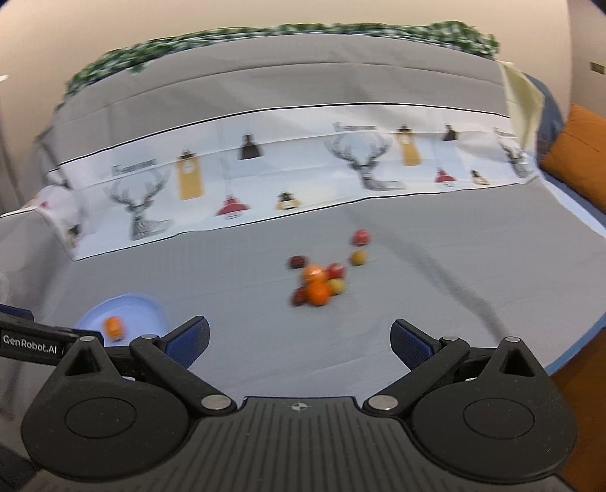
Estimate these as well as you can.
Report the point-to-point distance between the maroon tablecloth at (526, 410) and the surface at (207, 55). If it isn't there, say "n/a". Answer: n/a
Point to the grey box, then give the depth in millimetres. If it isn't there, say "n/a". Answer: n/a
